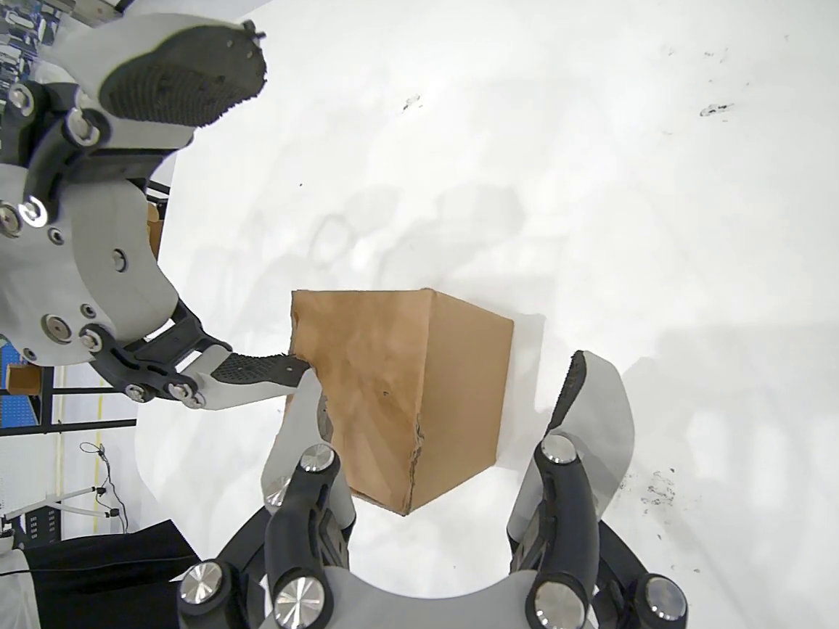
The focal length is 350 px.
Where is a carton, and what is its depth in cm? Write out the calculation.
Pixel: (405, 387)
Edge pixels: (402, 291), (402, 515)
Size in pixels = 515 - 291 = 224 px
Physical size ≈ 7.9 cm
Depth = focal length × physical size / size in pixels = 350 × 7.9 / 224 = 12.3 cm
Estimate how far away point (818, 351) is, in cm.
12.0
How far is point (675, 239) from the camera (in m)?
0.15
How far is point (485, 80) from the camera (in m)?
0.20
